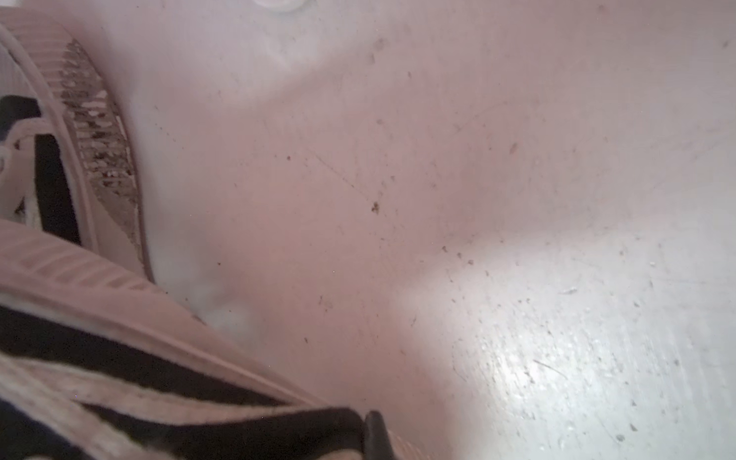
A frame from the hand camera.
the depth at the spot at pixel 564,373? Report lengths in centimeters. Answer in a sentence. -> The distance from the camera to the spot at pixel 564,373 is 13.0 cm.
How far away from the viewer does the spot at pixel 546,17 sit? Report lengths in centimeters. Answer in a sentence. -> From where the picture was taken, the spot at pixel 546,17 is about 11.3 cm away.
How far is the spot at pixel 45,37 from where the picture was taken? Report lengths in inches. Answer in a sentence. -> The depth of the spot at pixel 45,37 is 6.2 in.
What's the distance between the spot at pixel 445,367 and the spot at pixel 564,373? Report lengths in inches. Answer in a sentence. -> The 3D distance between the spot at pixel 445,367 and the spot at pixel 564,373 comes to 1.8 in.
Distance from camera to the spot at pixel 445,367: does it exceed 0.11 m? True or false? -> true
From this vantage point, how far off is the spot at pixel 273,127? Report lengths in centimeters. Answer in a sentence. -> The camera sees the spot at pixel 273,127 at a depth of 15.4 cm.
